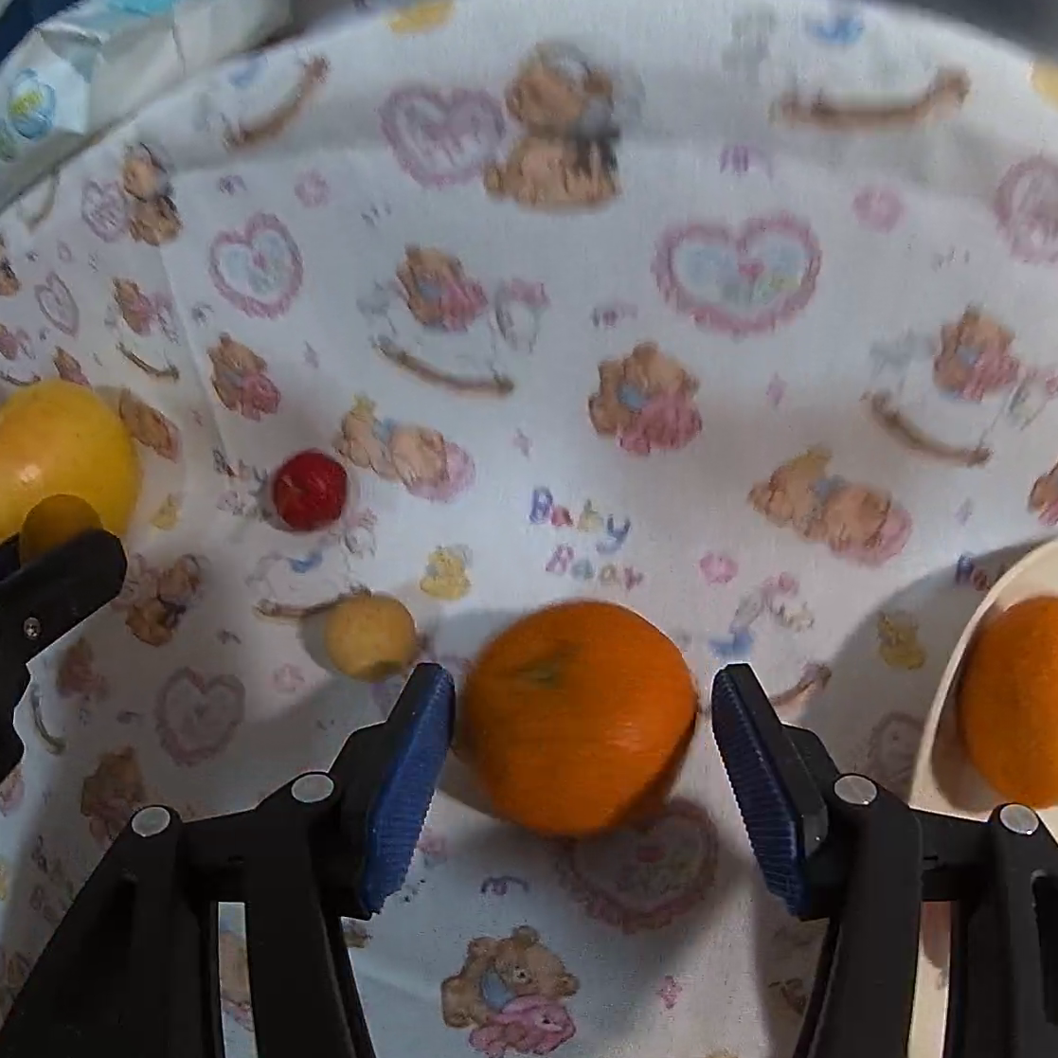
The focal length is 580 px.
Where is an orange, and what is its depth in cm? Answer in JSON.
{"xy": [575, 713], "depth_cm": 10.0}
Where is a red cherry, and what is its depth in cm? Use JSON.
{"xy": [307, 482], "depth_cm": 16.8}
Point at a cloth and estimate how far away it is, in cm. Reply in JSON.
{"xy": [859, 251], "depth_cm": 10.3}
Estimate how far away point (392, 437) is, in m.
0.172
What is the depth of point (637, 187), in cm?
10.4
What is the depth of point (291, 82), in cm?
9.2
